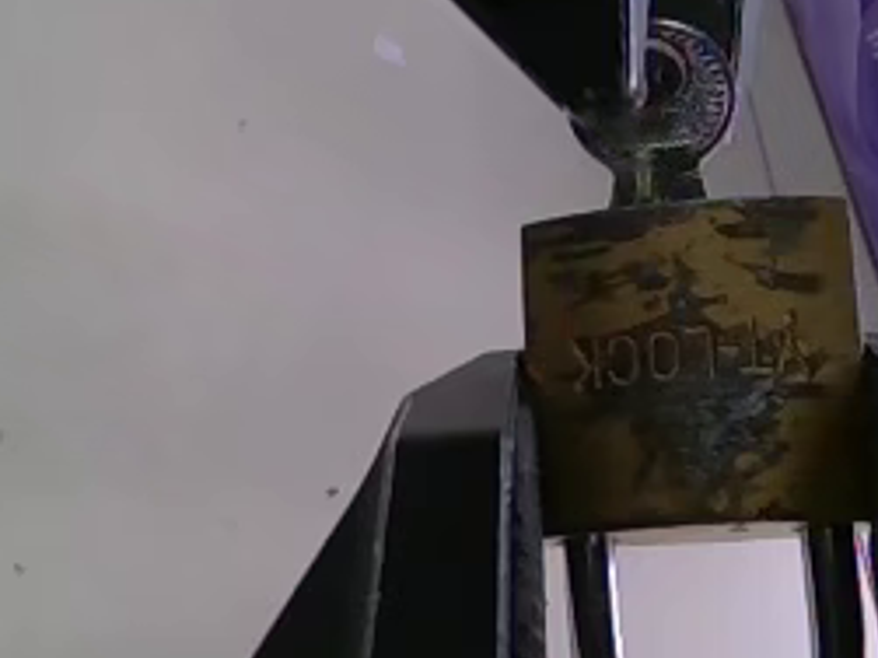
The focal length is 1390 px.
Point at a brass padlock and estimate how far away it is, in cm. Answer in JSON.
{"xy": [694, 330], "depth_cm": 9.6}
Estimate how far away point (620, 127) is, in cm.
11.2
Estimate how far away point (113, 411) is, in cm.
19.0
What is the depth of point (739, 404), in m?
0.095
